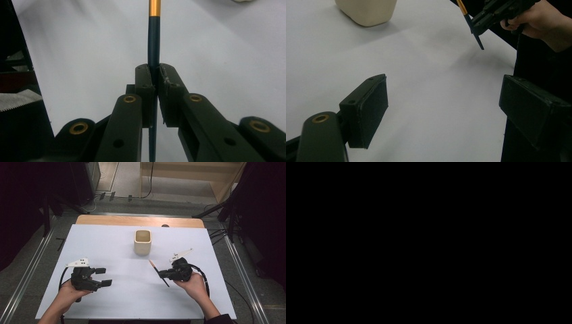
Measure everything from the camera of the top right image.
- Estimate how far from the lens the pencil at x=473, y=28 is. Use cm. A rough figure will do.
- 26 cm.
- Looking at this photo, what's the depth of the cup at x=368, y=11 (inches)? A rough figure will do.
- 9 in.
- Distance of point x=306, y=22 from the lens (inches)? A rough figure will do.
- 8 in.
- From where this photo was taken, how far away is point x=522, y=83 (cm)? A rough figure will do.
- 8 cm.
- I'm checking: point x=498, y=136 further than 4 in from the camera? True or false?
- True.
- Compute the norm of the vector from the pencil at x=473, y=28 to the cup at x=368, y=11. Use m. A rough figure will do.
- 0.18 m.
